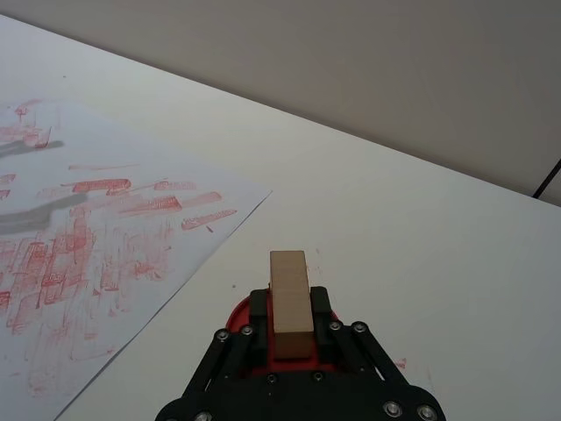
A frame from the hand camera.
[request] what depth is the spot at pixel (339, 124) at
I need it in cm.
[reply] 37.5 cm.
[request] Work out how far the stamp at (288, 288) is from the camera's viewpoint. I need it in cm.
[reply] 15.7 cm.
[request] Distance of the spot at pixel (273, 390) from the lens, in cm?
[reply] 10.3 cm.
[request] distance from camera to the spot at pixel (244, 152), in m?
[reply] 0.312 m.
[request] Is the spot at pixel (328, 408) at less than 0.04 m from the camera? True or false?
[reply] False.
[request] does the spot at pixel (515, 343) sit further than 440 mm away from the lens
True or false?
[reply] False.
